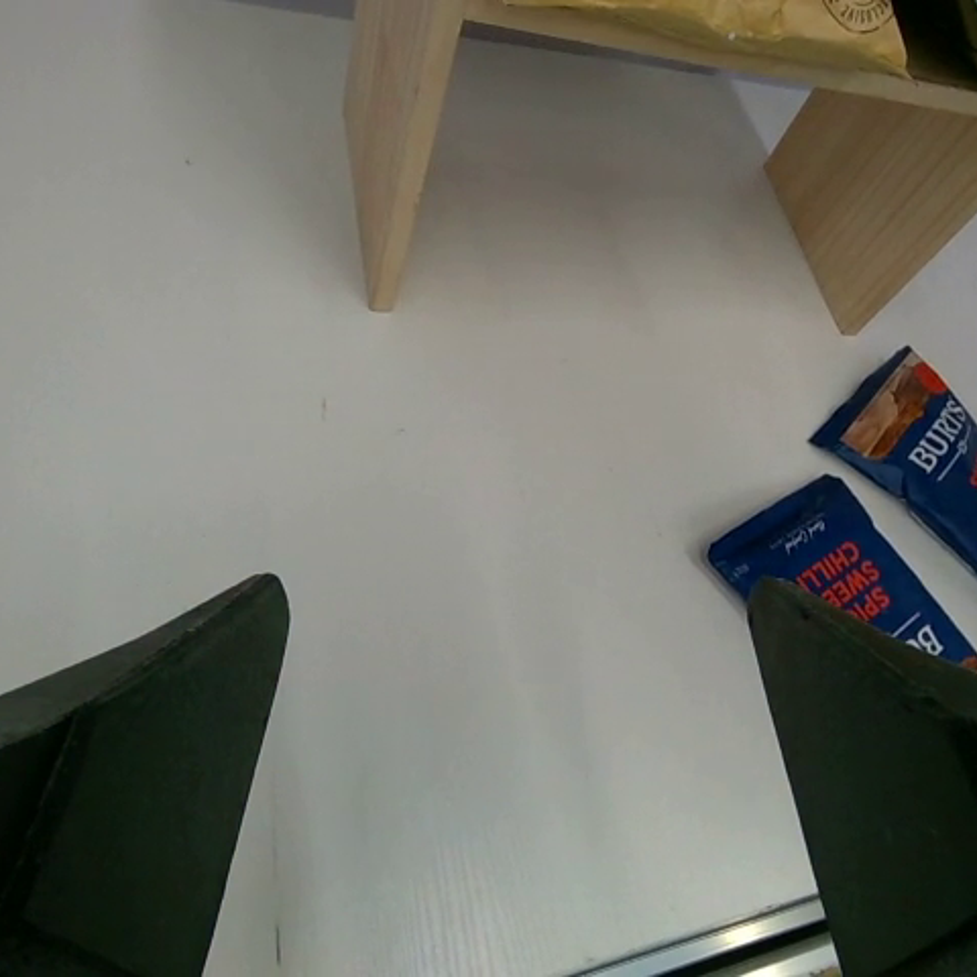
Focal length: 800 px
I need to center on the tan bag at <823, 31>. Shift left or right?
Right, no doubt.
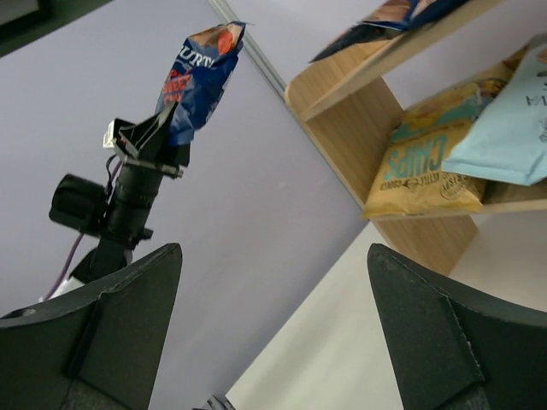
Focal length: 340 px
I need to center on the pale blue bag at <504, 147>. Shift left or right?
Right, no doubt.
